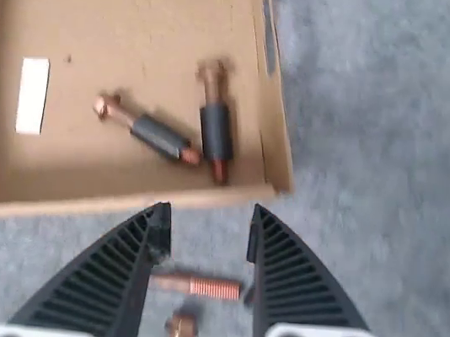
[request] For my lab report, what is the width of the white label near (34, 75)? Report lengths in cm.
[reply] 1.7 cm
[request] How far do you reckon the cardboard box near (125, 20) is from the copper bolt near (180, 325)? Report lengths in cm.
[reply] 19.5 cm
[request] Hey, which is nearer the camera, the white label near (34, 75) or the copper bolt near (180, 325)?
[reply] the copper bolt
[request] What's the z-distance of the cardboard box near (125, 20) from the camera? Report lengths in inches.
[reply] 10.1 in
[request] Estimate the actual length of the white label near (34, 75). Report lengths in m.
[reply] 0.051 m
